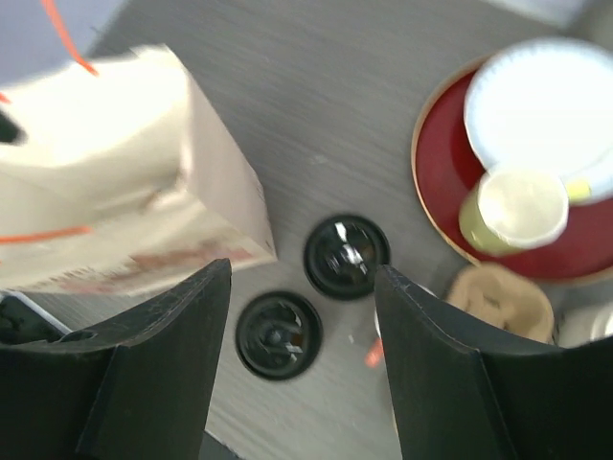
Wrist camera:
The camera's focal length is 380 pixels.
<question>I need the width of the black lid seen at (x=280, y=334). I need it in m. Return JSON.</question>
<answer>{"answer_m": 0.08}</answer>
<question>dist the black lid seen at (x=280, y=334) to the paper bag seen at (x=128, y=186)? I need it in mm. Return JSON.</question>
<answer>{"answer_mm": 230}</answer>
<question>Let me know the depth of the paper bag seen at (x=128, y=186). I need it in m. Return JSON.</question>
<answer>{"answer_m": 0.41}</answer>
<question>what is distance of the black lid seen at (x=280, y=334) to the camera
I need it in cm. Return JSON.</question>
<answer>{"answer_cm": 36}</answer>
